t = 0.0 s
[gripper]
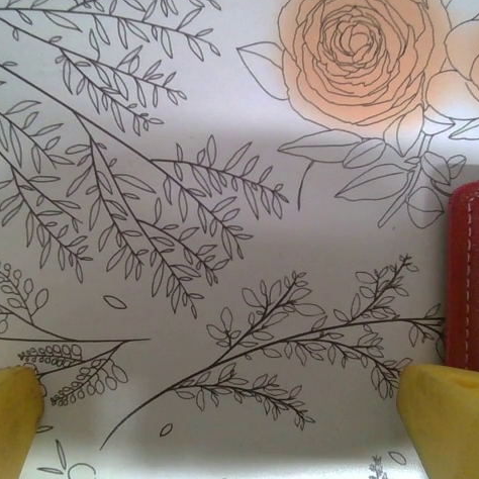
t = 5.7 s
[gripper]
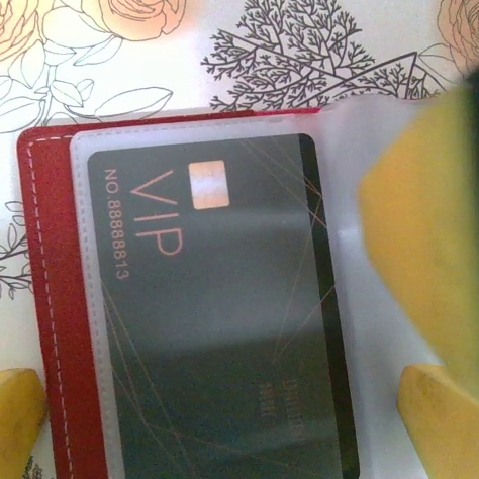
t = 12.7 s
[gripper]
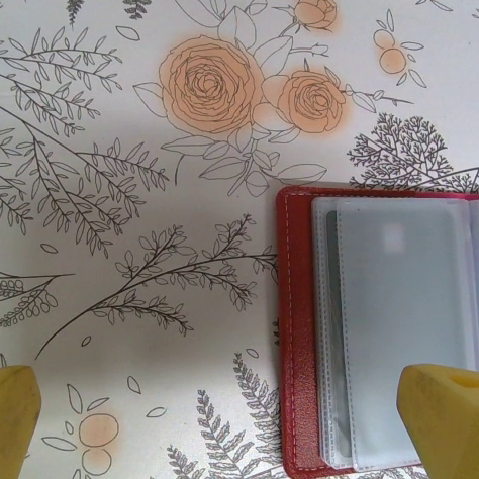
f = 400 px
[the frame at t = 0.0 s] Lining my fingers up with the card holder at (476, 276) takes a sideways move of 5.6 centimeters to the right.
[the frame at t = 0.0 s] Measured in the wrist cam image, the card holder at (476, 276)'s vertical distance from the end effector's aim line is 2.4 centimeters up.
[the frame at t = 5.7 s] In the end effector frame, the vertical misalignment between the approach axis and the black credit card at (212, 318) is 1.5 centimeters up.
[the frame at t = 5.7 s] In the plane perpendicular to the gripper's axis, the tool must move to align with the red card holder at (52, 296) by 4.2 centimeters to the left and 2.0 centimeters up.
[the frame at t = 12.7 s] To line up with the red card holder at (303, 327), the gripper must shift right.
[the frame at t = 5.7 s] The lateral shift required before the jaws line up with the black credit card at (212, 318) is 0.5 centimeters to the left.
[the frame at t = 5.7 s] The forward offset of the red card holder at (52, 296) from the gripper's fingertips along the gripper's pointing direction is 0.5 centimeters.
